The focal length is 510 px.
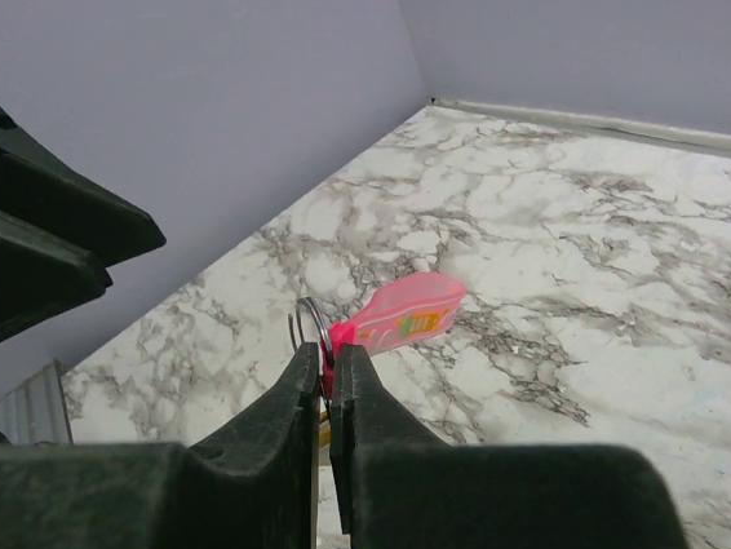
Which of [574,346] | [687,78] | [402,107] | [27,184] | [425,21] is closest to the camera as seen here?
[27,184]

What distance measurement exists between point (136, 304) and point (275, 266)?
0.798ft

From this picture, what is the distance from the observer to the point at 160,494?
3.1 cm

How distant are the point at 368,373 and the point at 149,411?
0.528 meters

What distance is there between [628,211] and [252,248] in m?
0.484

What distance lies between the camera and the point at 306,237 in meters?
0.706

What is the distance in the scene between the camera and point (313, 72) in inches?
30.86

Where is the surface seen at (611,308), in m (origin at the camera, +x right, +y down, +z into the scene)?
(0.211, 0.029, 0.437)

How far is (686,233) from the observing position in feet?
1.526

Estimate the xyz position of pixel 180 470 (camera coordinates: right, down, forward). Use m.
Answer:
(-0.012, 0.013, 0.032)

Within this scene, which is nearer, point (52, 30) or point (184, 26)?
point (52, 30)

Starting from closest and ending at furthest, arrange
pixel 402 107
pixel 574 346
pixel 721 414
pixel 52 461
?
pixel 52 461, pixel 721 414, pixel 574 346, pixel 402 107

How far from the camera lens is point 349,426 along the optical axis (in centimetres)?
8.5

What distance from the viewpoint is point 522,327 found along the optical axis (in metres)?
0.457

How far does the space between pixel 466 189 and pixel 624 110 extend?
0.211 metres

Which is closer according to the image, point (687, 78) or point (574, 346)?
point (574, 346)

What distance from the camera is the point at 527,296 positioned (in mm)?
481

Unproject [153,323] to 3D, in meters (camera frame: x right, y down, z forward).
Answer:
(-0.293, 0.068, 0.692)

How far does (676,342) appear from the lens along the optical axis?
1.283ft

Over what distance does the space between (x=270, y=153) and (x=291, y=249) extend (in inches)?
7.33

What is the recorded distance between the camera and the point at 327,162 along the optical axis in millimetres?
851

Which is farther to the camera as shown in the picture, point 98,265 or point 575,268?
point 575,268

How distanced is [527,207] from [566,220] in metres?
0.052
